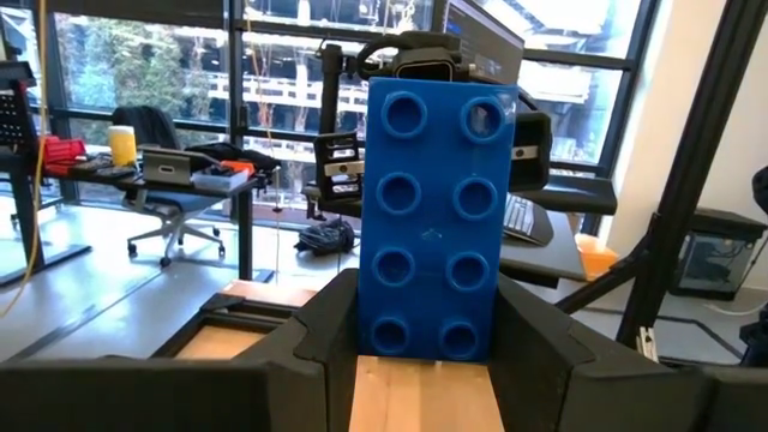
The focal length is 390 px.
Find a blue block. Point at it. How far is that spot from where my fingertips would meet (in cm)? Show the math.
Where the fingertips would meet: pixel (423, 287), depth ≈ 11.0 cm
Blue block: pixel (435, 216), depth ≈ 8.5 cm
Forward = object depth − fingertip depth = 8.5 − 11.0 = -2.5 cm
Right of the fingertips ≈ 0.0 cm
Down from the fingertips ≈ -2.0 cm
Total distance = √(forward² + right² + down²) = √((-2.5)² + 0.0² + (-2.0)²) = 3.2 cm
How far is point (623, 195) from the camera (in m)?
2.876
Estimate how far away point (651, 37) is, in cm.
280.6
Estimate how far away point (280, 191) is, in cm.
348.3
